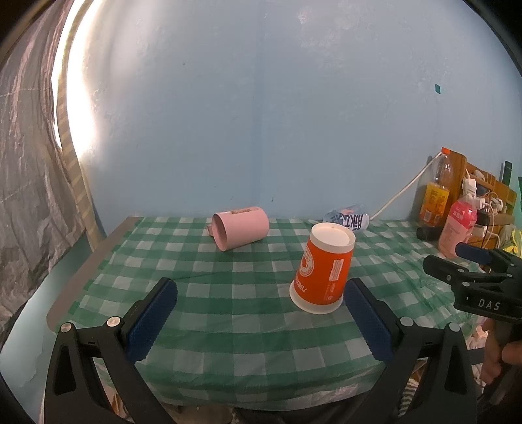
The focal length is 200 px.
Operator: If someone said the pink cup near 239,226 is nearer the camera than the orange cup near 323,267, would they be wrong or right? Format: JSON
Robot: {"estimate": "wrong"}
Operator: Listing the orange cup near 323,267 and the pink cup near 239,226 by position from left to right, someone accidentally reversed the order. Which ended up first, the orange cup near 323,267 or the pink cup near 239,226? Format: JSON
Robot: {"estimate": "the orange cup"}
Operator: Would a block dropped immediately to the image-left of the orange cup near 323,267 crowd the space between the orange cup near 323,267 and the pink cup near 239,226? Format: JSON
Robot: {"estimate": "yes"}
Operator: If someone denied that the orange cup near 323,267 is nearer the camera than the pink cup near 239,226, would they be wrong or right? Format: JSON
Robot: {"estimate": "wrong"}
